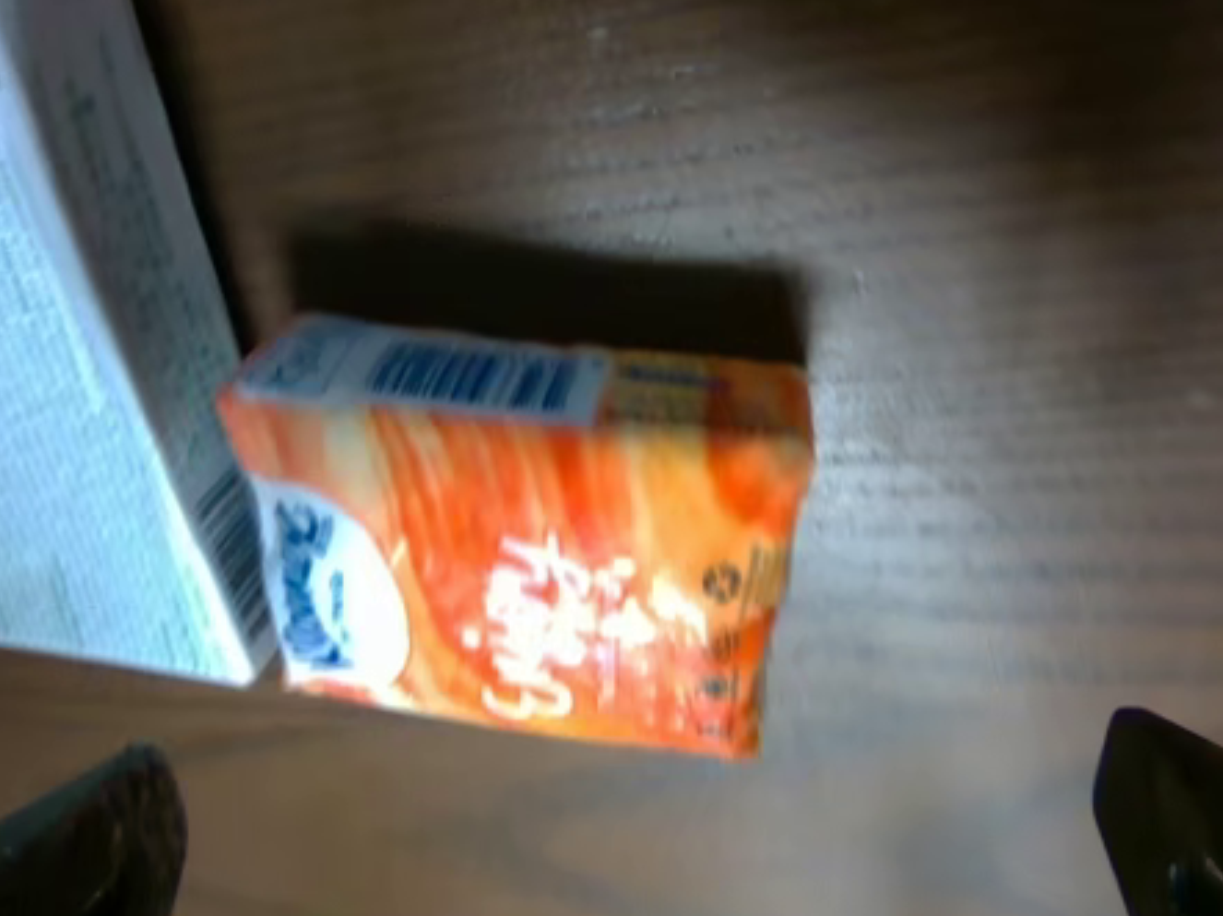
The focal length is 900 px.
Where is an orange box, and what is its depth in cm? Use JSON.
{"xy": [529, 499], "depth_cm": 10.8}
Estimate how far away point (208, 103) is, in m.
0.12
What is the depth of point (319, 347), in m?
0.12
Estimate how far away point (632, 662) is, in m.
0.12
